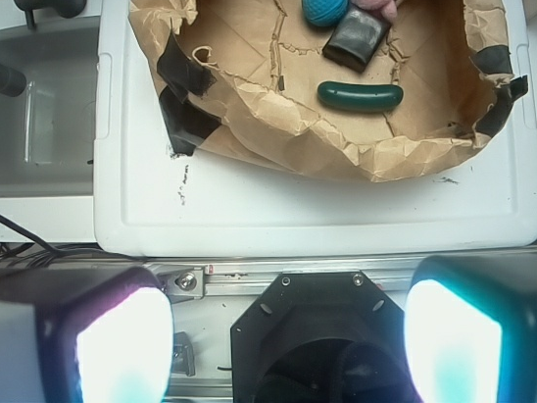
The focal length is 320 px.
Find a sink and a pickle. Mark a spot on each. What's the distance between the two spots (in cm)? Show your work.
Sink: pixel (35, 109), depth ≈ 32.7 cm
Pickle: pixel (361, 95), depth ≈ 27.6 cm
Gap across the image ≈ 32.9 cm
Depth gap = 32.7 - 27.6 = 5.1 cm
Total distance = sqrt(gap across the image^2 + depth gap^2) = sqrt(32.9^2 + 5.1^2) = 33.3 cm
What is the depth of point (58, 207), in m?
0.316
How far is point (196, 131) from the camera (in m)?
0.244
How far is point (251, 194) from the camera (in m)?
0.291
